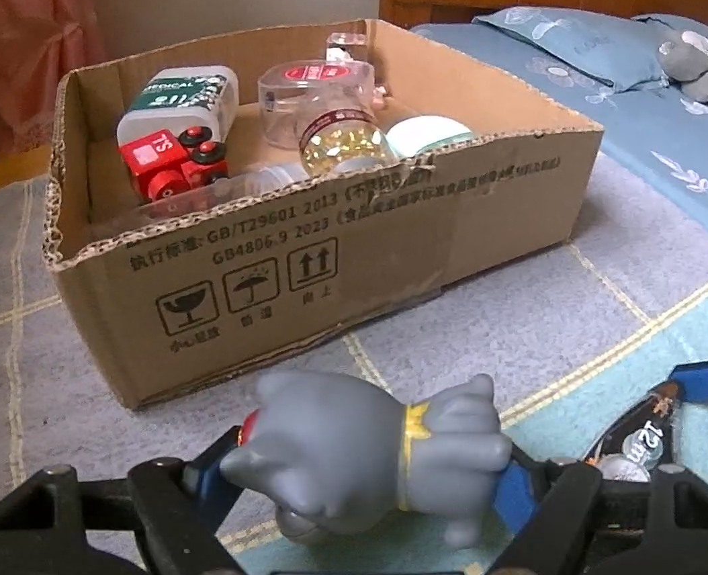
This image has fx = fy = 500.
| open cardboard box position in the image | (346, 262) |
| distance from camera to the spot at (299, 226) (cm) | 16.7 |
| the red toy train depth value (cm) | 23.1 |
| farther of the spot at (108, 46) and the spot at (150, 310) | spot at (108, 46) |
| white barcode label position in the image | Not found |
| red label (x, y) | (318, 72) |
